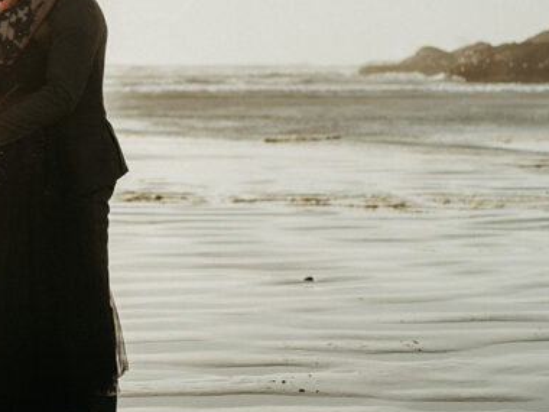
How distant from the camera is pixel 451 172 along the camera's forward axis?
17.0m

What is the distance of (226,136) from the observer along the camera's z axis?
25.9 meters

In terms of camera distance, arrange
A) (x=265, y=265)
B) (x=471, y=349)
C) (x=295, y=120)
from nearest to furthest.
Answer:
1. (x=471, y=349)
2. (x=265, y=265)
3. (x=295, y=120)

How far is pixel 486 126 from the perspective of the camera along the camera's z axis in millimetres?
29550

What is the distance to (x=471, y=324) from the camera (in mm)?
6915

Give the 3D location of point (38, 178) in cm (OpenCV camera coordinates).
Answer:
(-89, -10, 436)

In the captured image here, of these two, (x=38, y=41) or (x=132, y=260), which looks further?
(x=132, y=260)

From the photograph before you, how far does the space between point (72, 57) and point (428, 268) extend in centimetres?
498

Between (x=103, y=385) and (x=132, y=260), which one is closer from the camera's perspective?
(x=103, y=385)

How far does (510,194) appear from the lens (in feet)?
46.0

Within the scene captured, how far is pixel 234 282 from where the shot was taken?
8234mm

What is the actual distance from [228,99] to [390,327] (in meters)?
41.8

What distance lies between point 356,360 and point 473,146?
665 inches

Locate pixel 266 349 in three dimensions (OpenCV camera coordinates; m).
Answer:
(-0.05, 0.75, 6.30)

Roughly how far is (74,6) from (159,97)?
45.4m

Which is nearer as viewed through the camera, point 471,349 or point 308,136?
point 471,349

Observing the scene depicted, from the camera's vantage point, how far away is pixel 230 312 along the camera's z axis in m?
7.21

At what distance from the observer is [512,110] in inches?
1490

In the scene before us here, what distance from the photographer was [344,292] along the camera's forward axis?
25.9 feet

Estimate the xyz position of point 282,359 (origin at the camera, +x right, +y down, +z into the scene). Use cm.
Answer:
(4, 78, 611)

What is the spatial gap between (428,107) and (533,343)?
34114 mm

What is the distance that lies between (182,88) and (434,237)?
50525 millimetres

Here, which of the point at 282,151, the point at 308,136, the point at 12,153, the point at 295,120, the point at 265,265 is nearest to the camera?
the point at 12,153
